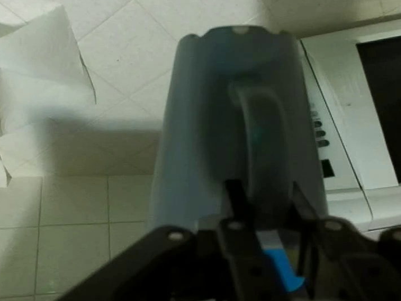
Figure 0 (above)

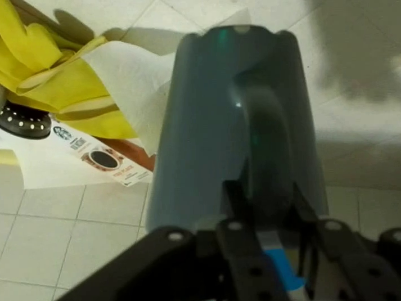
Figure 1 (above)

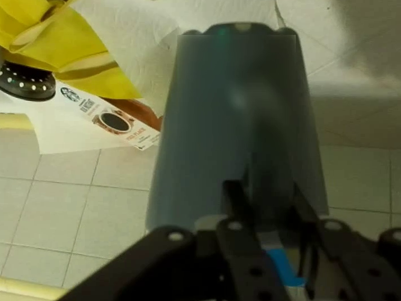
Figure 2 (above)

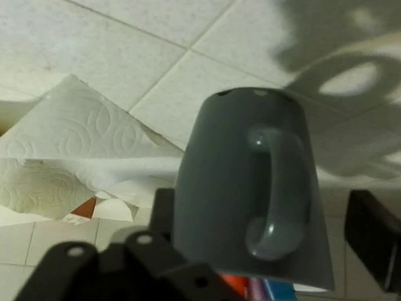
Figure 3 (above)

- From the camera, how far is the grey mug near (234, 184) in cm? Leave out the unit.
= 19.1
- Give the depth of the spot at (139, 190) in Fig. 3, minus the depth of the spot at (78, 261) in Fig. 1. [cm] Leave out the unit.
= -15.4
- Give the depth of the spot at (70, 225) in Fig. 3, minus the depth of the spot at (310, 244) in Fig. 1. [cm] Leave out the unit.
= 47.2
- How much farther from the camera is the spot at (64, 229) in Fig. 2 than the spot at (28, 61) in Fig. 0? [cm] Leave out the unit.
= 17.8
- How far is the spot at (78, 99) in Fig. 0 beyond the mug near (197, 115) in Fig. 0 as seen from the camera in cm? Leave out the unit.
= 37.7
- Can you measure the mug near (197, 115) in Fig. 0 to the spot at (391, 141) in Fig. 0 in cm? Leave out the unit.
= 28.9
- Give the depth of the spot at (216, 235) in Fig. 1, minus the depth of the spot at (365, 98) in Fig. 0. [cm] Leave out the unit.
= -29.6
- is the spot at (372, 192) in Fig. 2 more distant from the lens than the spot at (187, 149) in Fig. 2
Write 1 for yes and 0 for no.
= 1
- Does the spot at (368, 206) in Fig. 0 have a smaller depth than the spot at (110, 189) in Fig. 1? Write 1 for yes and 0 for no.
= 1
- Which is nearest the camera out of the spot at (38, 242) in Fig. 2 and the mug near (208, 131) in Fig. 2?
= mug near (208, 131) in Fig. 2
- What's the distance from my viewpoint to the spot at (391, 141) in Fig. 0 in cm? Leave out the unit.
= 40.9
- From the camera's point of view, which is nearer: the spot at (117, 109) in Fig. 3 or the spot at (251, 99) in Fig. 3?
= spot at (251, 99) in Fig. 3
